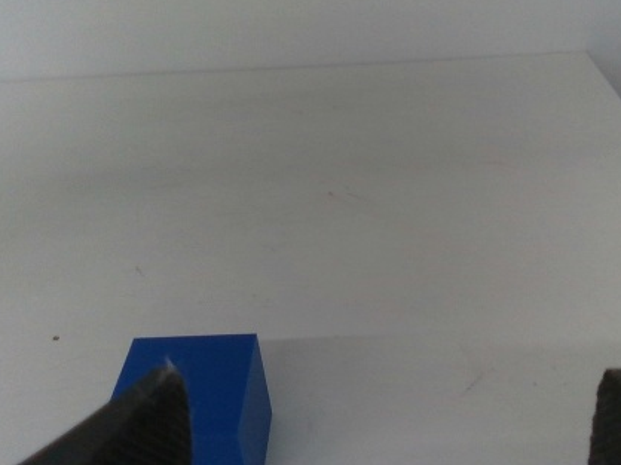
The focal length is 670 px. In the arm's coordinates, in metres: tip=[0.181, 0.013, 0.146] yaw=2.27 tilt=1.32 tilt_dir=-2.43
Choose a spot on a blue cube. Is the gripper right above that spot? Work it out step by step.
Blue cube: pixel (216, 397)
Where the gripper would land: below the image
Offset right in the image ~ -0.063 m
Offset up in the image ~ 0.094 m
Image right, in the arm's axes = (cos(yaw), sin(yaw)) = (cos(2.27), sin(2.27)) = (-0.644, 0.765)
Image up, in the arm's axes = (-sin(yaw), cos(yaw)) = (-0.765, -0.644)
Move = offset right * image right + offset up * image up = -0.063 * (-0.644, 0.765) + 0.094 * (-0.765, -0.644) = (-0.031, -0.109) m
New position = tip + move = (0.181, 0.013) + (-0.031, -0.109) = (0.150, -0.096) m
Length of the move = sqrt((-0.031)**2 + (-0.109)**2) = 0.113 m
Lined up (within 0.02 m)? 0.113 >= 0.02, so no
